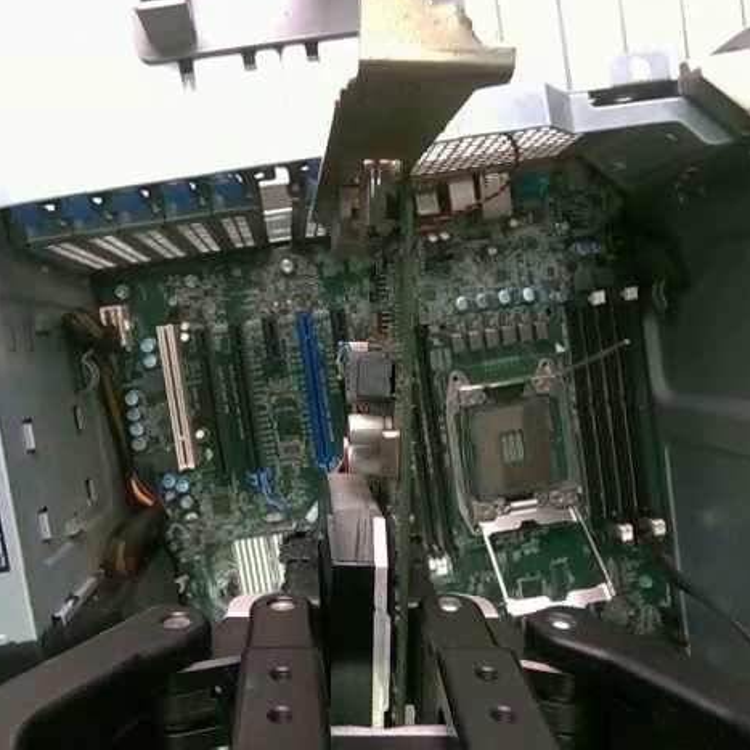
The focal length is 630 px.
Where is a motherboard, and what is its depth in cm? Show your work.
Position in the image: (251, 349)
Edges: (137, 458), (648, 395)
Size in the image = √((648 − 137)² + (458 − 395)²) = 515 px
Real size ≈ 31.8 cm
Depth = focal length × real size ÷ size in the image = 630 × 31.8 ÷ 515 = 38.9 cm
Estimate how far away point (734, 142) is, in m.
0.26
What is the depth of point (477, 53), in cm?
8.5
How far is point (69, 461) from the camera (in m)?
0.31
